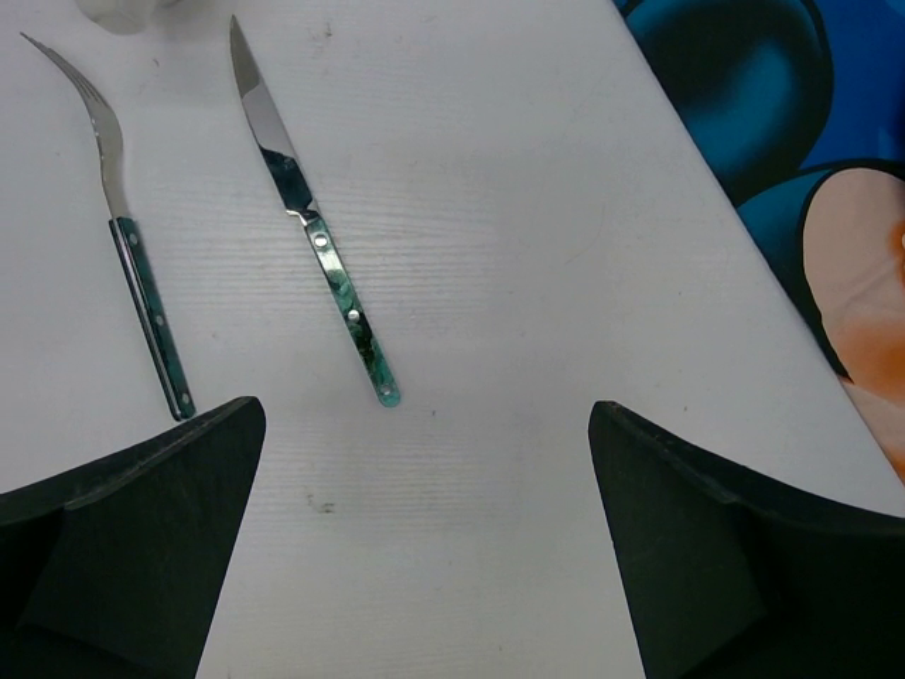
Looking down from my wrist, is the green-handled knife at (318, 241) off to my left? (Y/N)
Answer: Y
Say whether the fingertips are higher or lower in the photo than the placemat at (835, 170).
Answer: lower
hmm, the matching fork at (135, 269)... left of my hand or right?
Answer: left
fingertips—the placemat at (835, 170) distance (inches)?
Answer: 14.0
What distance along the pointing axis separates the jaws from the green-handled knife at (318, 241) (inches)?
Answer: 6.5
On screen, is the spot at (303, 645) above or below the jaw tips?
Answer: below
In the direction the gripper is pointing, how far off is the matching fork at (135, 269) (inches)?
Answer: 5.4
